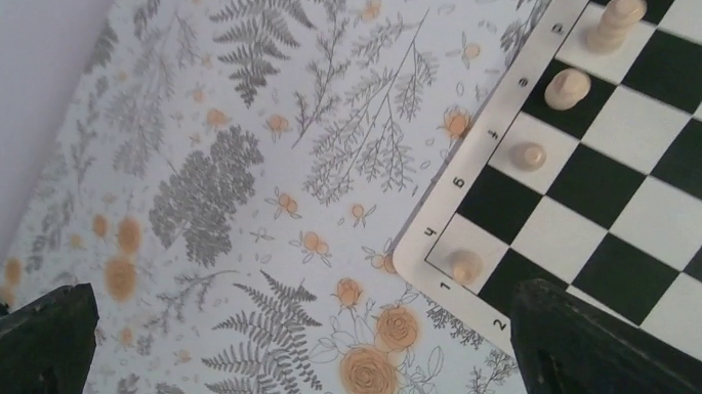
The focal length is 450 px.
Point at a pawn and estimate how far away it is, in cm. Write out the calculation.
Pixel: (567, 89)
Edge pixels: (554, 76), (578, 100)
Size in the image = sqrt((578 - 554)^2 + (100 - 76)^2) = 34 px
True size: about 1.8 cm
Distance = focal length * true size / size in the image = 450 * 1.8 / 34 = 23.8 cm
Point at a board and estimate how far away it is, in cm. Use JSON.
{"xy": [603, 224], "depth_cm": 25.0}
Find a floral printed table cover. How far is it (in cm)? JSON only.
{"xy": [319, 23], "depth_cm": 33.8}
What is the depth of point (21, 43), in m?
0.390
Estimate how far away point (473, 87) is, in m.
0.286
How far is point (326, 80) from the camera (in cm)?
33.2
